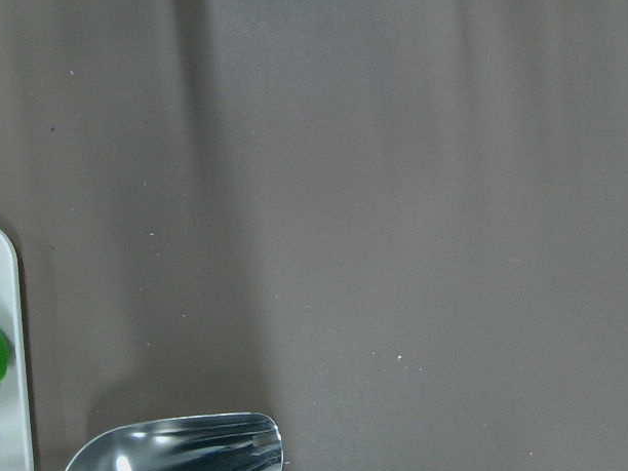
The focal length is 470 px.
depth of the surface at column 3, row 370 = 33 centimeters
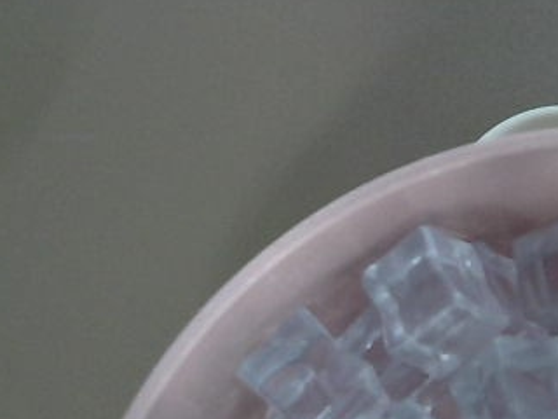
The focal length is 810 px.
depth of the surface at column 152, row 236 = 27 centimeters
